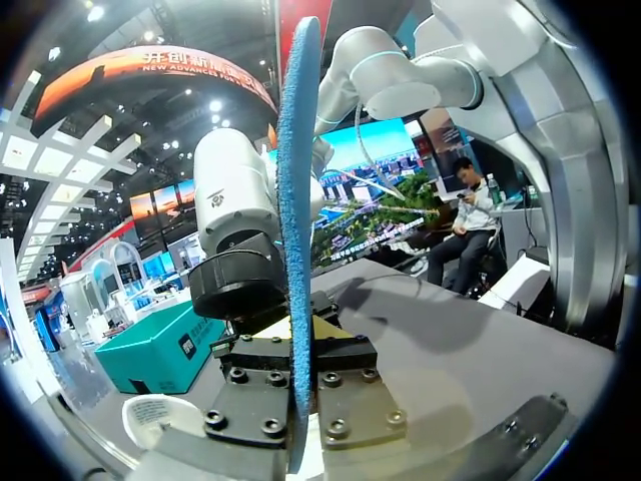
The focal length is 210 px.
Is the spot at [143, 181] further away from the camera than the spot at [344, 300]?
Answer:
Yep
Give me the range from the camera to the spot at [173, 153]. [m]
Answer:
4.91 m
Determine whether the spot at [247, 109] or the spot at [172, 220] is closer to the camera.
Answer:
The spot at [247, 109]
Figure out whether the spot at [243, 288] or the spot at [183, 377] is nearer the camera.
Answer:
The spot at [243, 288]
